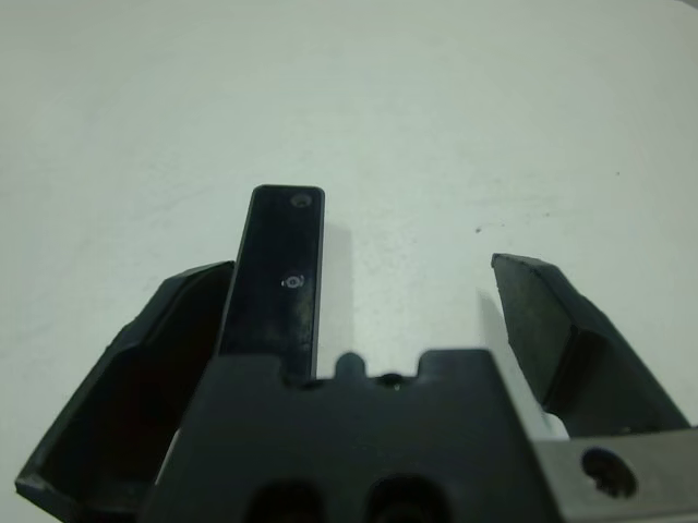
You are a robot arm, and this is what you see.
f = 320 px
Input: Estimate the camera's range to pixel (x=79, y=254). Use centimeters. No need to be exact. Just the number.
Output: 13
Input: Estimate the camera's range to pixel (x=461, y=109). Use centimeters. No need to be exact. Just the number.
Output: 22
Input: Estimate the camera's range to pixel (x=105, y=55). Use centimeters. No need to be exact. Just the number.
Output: 23
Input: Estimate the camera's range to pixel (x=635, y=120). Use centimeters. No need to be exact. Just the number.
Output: 23
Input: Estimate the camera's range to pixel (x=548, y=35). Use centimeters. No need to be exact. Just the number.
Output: 32
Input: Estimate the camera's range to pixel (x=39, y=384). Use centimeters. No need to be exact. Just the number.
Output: 10
